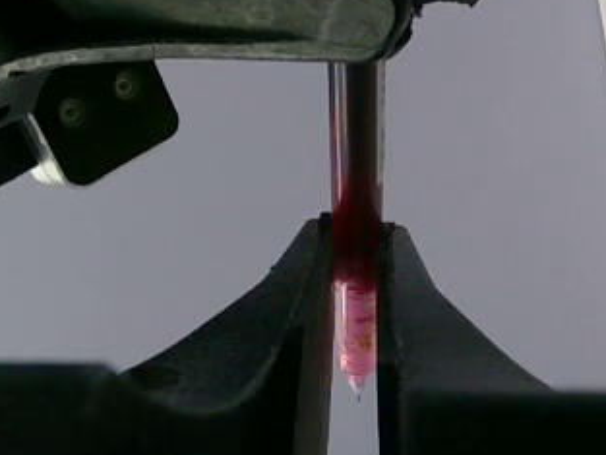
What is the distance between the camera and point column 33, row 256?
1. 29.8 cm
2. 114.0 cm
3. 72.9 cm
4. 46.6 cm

3

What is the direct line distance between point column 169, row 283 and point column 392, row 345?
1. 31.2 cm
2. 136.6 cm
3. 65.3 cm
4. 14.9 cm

3

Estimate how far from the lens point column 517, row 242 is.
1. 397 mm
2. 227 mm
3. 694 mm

3

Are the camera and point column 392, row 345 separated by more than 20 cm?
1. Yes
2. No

2

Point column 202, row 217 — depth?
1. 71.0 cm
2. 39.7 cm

1

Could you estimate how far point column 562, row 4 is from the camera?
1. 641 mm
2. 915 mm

1

